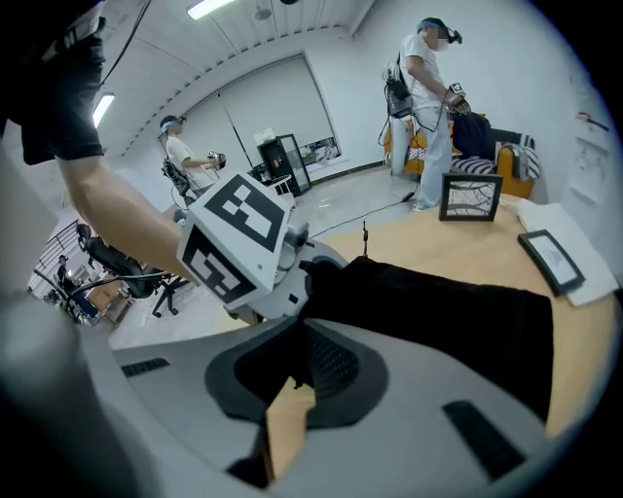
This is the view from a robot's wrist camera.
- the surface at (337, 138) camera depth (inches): 90
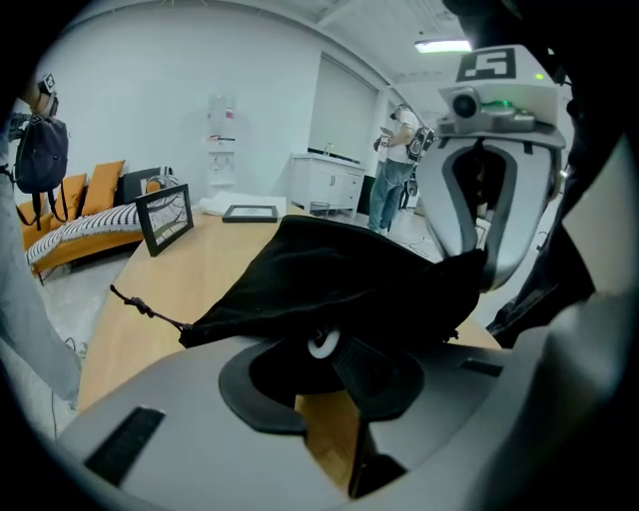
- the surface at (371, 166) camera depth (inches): 107
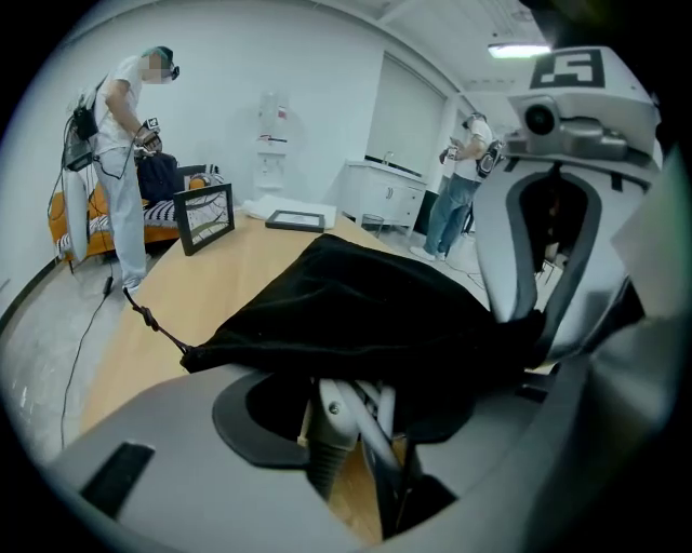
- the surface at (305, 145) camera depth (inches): 55
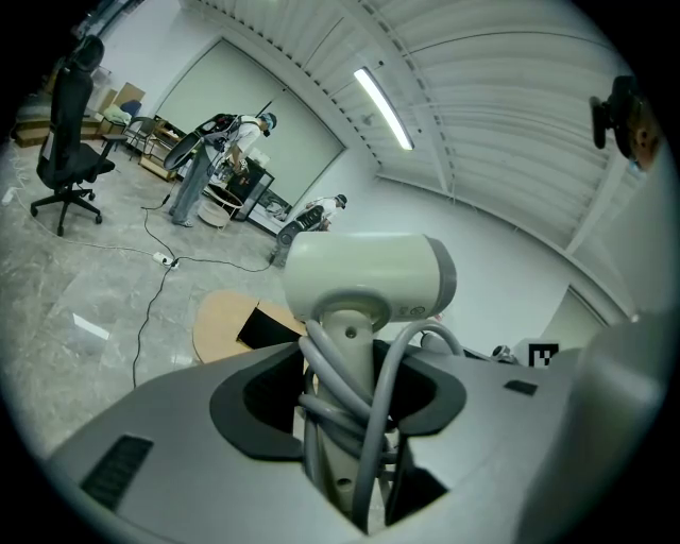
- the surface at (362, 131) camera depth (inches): 102
